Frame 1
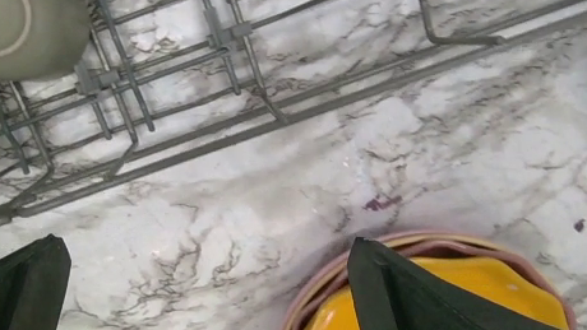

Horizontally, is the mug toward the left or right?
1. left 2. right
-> 1. left
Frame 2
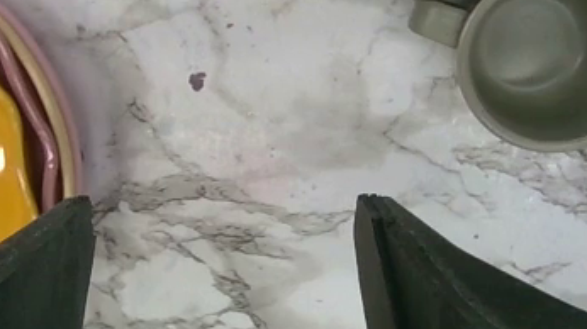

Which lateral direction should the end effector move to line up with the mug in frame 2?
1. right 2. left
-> 1. right
